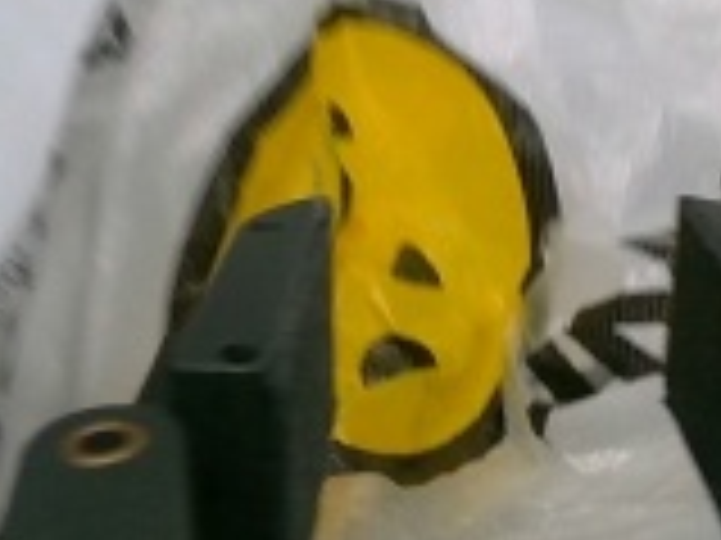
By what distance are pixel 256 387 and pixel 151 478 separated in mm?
11

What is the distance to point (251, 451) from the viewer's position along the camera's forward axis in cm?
7.5

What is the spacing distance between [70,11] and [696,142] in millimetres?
156

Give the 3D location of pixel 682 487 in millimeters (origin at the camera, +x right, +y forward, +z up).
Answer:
(56, 170, -38)

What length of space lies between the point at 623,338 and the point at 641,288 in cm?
1.3

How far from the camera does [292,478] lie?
3.07 inches

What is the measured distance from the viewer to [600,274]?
0.192 m

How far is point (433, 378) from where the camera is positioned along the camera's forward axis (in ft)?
0.539

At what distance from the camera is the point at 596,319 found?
0.608 feet

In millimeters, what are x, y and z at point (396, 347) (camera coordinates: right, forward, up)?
(6, 163, -12)

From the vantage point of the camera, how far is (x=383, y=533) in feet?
0.537

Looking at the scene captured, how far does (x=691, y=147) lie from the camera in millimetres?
214

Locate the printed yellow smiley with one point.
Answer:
(419, 251)

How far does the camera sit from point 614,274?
0.193 meters

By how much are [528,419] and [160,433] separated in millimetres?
115
